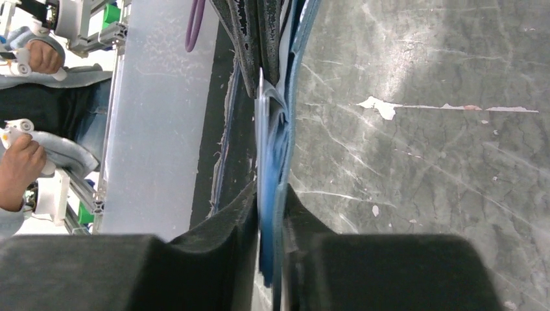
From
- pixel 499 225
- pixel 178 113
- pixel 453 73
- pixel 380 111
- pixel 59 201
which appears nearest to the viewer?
pixel 499 225

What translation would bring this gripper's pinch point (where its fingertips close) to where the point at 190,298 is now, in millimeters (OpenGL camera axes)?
(-10, -6, 102)

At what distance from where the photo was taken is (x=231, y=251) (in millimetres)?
67

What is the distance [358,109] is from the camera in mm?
240

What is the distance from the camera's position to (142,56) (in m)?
0.568

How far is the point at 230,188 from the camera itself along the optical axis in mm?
347

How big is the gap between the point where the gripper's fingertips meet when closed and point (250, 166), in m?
0.180

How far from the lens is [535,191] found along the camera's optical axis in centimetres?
16.1

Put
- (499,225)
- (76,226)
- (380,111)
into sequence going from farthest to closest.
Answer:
(76,226) > (380,111) > (499,225)

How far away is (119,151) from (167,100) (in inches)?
8.99

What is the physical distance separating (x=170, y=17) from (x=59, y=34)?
1.815ft

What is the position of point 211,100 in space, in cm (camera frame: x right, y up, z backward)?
(-9.3, 7.2, -38.2)

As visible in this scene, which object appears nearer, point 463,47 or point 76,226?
point 463,47

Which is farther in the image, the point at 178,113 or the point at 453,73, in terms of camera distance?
the point at 178,113

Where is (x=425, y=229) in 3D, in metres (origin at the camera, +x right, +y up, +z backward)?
(0.103, -0.053, -0.198)

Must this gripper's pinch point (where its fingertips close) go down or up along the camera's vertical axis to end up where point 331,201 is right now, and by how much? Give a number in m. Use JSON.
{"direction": "down", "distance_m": 0.024}

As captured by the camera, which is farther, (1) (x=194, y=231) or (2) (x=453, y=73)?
(2) (x=453, y=73)

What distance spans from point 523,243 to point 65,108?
1118 millimetres

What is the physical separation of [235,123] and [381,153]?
19.0 cm

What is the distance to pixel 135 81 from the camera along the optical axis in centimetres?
58.4

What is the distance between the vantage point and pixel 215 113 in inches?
14.67

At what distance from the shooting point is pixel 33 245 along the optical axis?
33mm

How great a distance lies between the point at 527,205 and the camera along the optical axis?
6.40 inches

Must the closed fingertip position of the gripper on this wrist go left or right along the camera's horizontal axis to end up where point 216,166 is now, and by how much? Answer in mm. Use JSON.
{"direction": "left", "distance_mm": 75}

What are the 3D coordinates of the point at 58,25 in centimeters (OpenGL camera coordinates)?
(-62.5, 36.3, -78.6)

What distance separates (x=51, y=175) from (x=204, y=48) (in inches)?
32.52

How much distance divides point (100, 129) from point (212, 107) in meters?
0.671
